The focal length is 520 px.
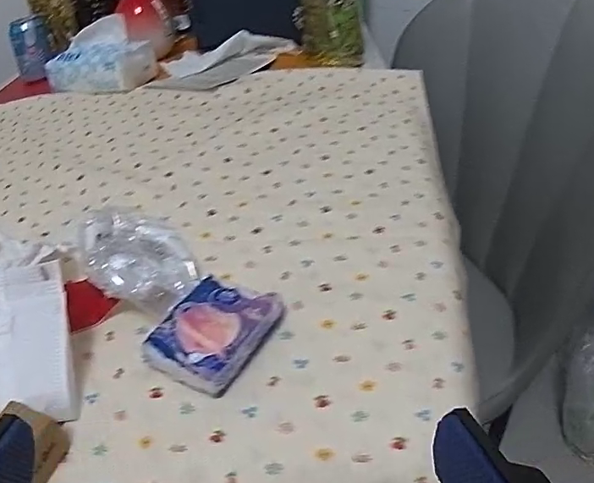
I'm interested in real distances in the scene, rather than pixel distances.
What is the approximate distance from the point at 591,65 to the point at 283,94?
40.0 cm

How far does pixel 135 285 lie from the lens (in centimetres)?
30.6

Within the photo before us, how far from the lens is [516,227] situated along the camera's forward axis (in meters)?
0.720

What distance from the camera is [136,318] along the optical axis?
0.318m

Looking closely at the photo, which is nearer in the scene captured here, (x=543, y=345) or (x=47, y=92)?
(x=543, y=345)

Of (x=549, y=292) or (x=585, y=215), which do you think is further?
(x=549, y=292)

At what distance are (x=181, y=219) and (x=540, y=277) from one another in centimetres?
48.2

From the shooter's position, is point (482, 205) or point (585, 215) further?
point (482, 205)

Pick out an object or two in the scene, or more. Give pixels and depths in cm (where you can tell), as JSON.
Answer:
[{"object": "grey chair", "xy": [546, 162], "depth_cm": 65.0}, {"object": "blue-pink tissue pack", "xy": [216, 333], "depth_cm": 28.3}, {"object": "white bag", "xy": [13, 340], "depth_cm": 25.7}, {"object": "small brown box", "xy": [42, 446]}]

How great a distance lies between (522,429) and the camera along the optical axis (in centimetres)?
102.5

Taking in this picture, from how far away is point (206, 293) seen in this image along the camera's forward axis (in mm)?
307

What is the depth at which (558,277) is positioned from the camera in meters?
0.580

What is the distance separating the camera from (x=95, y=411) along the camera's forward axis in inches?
10.14

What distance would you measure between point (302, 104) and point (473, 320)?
15.14 inches

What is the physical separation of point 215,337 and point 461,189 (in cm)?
62.5

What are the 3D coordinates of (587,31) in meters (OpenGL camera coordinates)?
(0.390, 0.276, -0.569)

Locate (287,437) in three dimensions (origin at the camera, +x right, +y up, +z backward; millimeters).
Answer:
(-3, -97, -246)

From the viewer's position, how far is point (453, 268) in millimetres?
352
